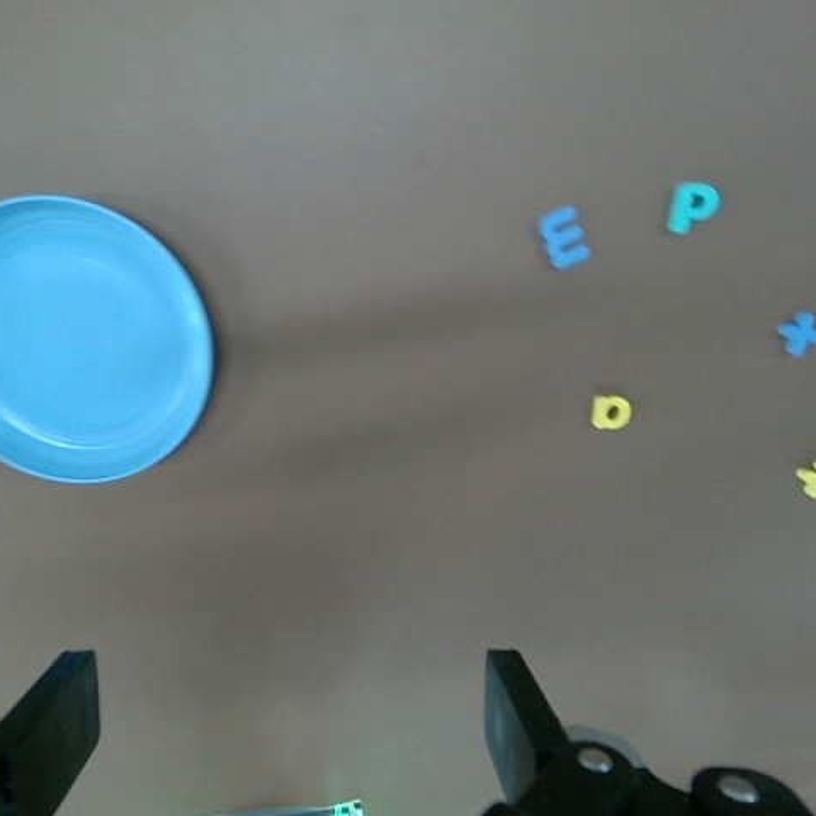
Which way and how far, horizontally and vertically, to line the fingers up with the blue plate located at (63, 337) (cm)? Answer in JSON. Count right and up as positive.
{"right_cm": -18.0, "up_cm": 9.1}
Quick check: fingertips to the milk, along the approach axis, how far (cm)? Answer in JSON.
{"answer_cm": null}
